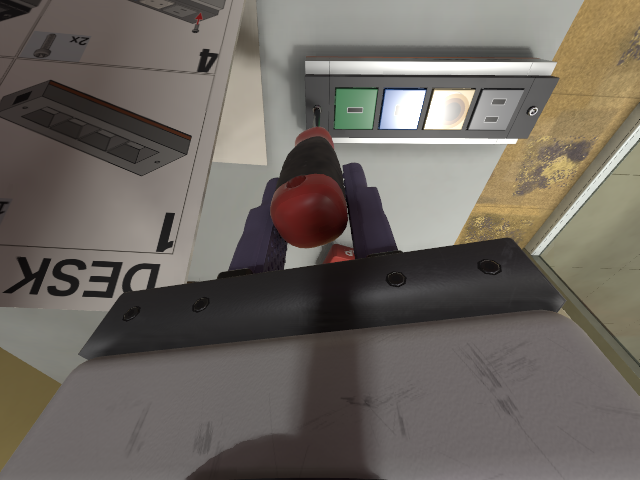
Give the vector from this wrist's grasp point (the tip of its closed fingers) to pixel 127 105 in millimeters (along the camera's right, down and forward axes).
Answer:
(-124, -56, 16)

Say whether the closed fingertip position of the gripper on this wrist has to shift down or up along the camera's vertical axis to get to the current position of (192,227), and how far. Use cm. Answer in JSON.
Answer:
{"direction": "down", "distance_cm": 2.5}

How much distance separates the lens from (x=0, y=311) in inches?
23.50

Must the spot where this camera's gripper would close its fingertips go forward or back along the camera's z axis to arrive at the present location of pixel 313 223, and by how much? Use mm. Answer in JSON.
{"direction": "back", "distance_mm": 49}

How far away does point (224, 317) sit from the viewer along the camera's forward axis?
62mm

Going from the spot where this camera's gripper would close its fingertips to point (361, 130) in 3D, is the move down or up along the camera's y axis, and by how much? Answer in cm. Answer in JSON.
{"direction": "up", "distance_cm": 8.7}

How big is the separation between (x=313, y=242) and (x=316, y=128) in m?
0.094

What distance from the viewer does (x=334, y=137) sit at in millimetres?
281

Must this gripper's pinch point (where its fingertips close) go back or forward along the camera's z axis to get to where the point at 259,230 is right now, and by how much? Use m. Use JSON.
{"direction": "back", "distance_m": 0.041}

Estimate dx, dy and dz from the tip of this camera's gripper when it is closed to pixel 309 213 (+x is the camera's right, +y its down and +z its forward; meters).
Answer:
(-0.002, 0.022, -0.052)

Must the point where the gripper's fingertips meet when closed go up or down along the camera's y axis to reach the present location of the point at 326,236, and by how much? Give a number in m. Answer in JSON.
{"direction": "down", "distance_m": 0.031}

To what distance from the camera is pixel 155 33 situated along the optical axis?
0.188 meters

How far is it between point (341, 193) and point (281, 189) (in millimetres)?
25

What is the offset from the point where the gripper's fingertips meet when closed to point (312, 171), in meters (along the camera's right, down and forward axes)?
(-0.001, 0.003, -0.043)

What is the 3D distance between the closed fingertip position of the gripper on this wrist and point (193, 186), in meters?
0.073

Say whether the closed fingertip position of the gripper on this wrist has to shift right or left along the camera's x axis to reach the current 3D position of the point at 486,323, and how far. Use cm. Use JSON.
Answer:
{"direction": "right", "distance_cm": 3.4}

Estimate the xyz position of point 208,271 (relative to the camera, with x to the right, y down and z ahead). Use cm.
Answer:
(-22.1, 6.3, 50.2)

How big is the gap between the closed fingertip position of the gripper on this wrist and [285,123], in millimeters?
208

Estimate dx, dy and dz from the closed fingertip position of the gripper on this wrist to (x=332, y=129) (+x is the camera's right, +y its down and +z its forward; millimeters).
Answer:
(16, -88, 126)

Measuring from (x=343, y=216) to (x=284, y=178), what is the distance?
0.032 metres
